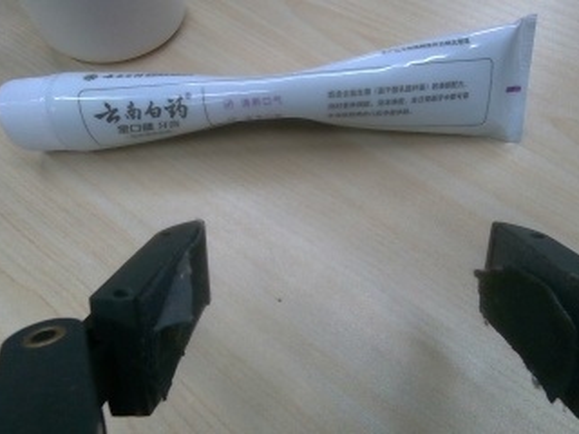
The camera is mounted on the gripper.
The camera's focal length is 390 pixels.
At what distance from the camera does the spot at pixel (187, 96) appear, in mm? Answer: The depth of the spot at pixel (187, 96) is 138 mm.
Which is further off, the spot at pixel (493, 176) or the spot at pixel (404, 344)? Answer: Depth comparison of the spot at pixel (493, 176) and the spot at pixel (404, 344): the farther is the spot at pixel (493, 176).
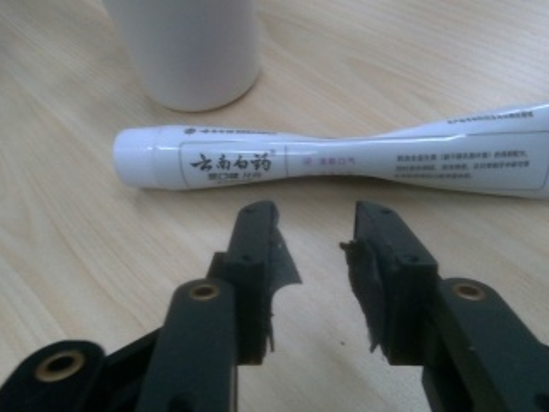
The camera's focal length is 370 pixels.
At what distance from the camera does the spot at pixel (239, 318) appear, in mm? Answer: The depth of the spot at pixel (239, 318) is 76 mm.
